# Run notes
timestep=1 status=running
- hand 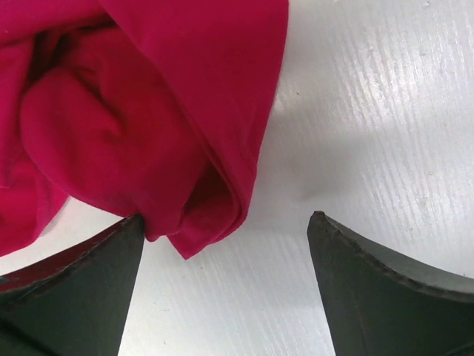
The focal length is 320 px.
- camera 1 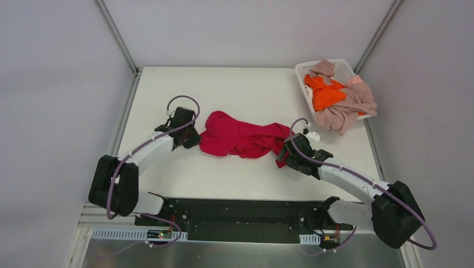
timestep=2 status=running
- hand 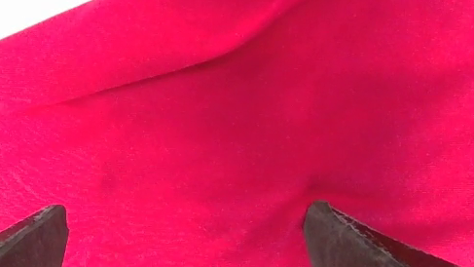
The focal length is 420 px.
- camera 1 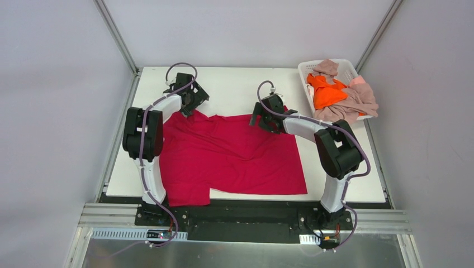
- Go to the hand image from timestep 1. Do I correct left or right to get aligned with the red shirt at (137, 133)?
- Left
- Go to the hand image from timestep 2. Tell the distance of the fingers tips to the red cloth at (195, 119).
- 3.3 centimetres
